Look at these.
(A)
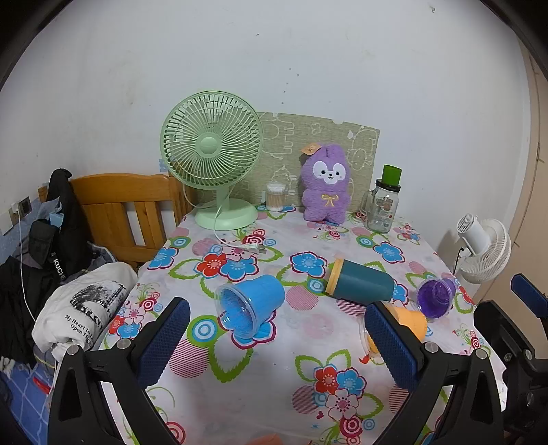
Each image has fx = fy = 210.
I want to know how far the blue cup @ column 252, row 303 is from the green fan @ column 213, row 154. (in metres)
0.292 meters

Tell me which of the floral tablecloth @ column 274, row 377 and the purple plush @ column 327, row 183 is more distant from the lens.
The purple plush

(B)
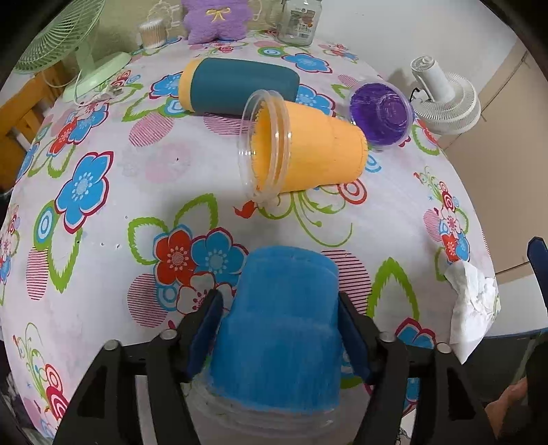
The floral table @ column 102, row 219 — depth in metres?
0.134 meters

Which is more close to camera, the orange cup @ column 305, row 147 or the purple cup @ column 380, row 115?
The orange cup

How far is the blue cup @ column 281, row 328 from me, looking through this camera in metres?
0.075 meters

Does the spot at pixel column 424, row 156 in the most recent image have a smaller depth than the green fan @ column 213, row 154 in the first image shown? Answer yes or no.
Yes

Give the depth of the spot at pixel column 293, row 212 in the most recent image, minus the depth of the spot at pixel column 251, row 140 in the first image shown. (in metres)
-0.237 meters

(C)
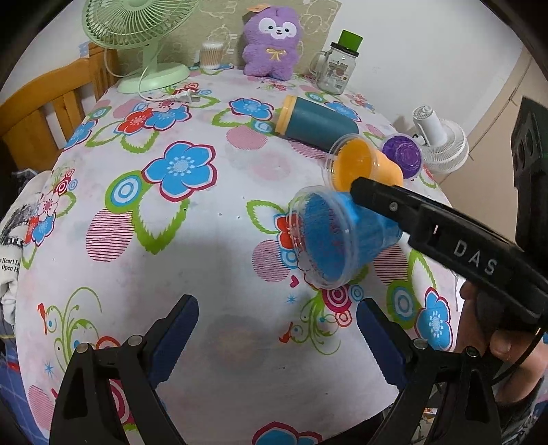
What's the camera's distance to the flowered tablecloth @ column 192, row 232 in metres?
0.172 meters

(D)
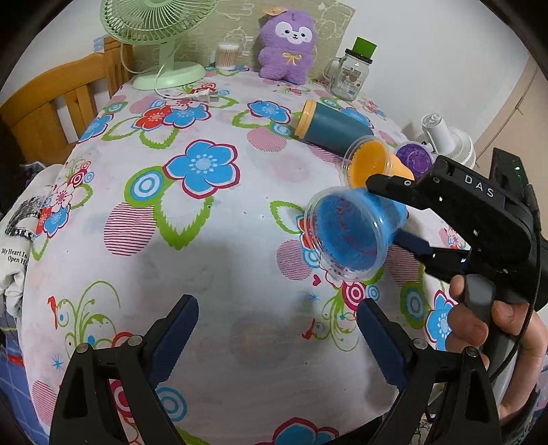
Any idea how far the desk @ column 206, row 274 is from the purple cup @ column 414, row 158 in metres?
0.361 meters

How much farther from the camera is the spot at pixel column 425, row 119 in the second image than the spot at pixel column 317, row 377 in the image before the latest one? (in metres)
0.339 meters

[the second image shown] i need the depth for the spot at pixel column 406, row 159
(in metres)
0.208 meters

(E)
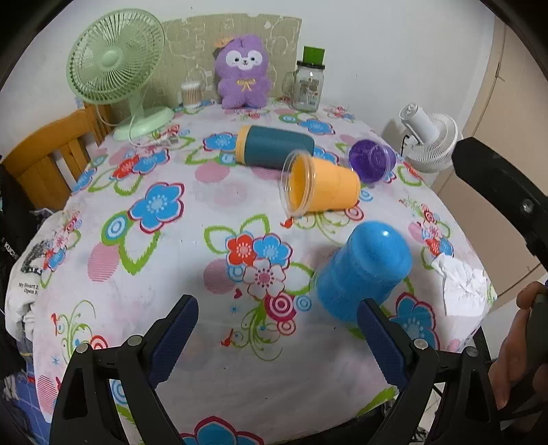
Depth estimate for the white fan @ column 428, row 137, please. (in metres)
0.558 meters

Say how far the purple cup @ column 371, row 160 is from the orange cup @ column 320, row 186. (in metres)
0.170 meters

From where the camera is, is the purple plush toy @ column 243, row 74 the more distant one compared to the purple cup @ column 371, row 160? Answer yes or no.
Yes

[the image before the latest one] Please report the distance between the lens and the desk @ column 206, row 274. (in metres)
0.158 meters

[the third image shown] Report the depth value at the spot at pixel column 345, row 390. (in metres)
0.134 meters

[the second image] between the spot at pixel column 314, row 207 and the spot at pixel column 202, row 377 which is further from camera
The spot at pixel column 314, row 207

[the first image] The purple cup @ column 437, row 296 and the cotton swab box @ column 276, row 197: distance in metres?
0.485 meters

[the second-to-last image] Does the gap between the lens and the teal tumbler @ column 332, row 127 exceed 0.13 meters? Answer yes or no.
Yes

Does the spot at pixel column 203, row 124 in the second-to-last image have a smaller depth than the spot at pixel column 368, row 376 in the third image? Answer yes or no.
No

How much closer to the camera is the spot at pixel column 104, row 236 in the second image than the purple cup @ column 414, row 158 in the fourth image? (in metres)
0.155 meters

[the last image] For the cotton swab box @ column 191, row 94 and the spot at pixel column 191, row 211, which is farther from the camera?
The cotton swab box @ column 191, row 94

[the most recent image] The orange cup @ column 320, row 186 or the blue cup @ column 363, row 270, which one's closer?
The blue cup

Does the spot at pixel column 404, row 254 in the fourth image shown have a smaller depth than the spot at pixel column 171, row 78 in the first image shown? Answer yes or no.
Yes

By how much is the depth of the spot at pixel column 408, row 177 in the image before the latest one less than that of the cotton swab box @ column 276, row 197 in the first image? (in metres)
0.393 meters

